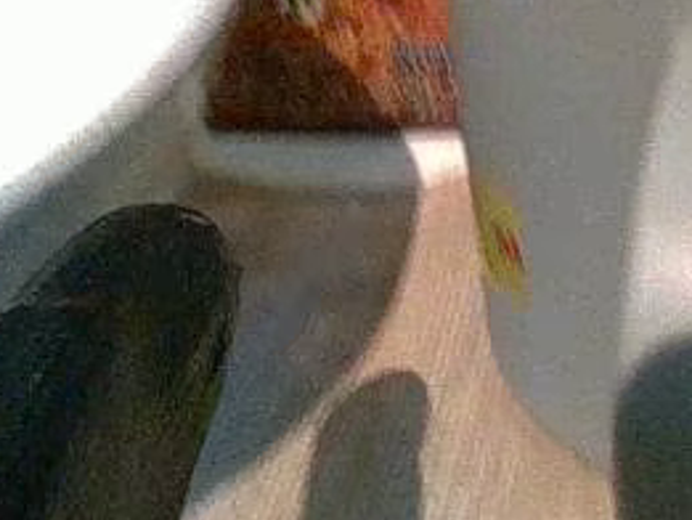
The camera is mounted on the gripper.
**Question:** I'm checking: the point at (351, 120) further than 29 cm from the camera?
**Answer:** no

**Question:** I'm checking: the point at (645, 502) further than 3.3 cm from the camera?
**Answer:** yes

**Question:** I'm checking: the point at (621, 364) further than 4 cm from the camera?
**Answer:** yes

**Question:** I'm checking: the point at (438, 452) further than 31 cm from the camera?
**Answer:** no

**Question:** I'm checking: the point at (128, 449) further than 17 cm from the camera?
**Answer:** no

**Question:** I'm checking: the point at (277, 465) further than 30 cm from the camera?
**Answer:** no

